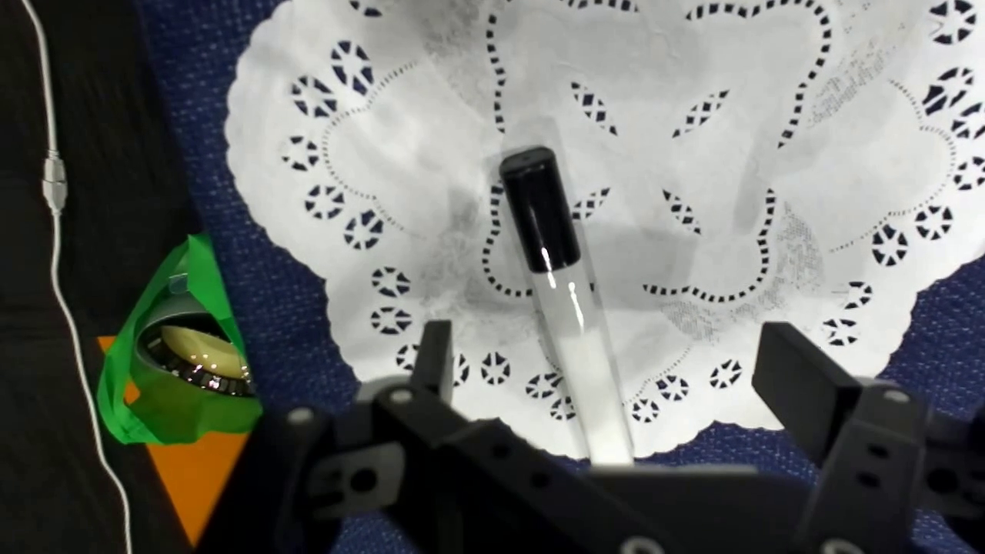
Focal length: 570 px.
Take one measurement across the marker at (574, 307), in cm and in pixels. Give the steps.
True size ≈ 1.7 cm
Opposite edges: (543, 316), (593, 302)
Size in the image = sqrt((593 - 543)^2 + (316 - 302)^2) = 52 px
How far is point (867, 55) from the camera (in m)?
0.166
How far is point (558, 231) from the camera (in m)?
0.170
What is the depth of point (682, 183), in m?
0.182
